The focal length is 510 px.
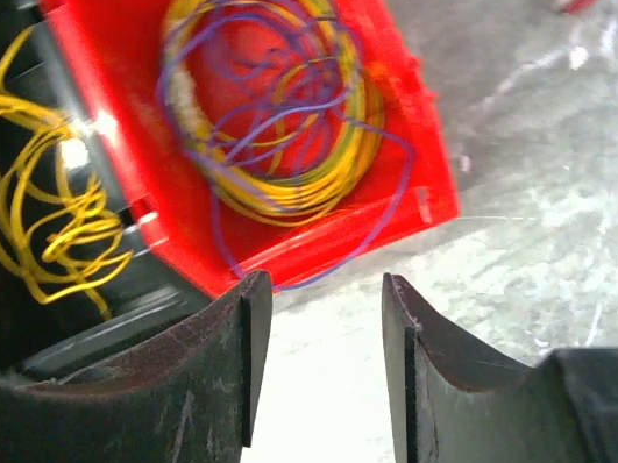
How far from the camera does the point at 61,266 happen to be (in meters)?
0.285

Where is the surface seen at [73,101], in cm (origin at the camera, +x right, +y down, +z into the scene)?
(-9.3, -5.2, 20.7)

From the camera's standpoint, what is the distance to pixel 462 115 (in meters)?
0.252

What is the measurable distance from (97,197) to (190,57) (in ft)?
0.288

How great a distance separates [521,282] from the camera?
0.829 ft

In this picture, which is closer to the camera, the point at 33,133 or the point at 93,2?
the point at 93,2

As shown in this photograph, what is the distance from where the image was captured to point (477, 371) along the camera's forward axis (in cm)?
7.3

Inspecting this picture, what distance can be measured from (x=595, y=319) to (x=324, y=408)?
0.150 metres

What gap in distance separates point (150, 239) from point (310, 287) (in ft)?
0.324

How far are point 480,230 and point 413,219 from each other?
54 mm

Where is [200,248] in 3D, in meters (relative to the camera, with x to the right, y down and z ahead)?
(-0.045, 0.007, 0.218)

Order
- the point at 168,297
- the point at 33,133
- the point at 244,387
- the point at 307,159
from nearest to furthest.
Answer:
1. the point at 244,387
2. the point at 168,297
3. the point at 307,159
4. the point at 33,133

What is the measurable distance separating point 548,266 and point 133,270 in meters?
0.221

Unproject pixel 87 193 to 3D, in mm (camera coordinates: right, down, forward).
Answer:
(-118, -20, 279)

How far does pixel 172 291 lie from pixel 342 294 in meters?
0.087

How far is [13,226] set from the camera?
0.284 m

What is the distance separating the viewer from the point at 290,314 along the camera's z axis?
278 millimetres

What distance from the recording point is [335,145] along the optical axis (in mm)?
255

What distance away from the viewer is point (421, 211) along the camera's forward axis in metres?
0.220

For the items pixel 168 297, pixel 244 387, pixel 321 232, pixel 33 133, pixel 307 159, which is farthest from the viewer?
pixel 33 133

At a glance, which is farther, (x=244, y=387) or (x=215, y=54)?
(x=215, y=54)

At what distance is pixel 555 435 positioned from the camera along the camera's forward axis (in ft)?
0.114
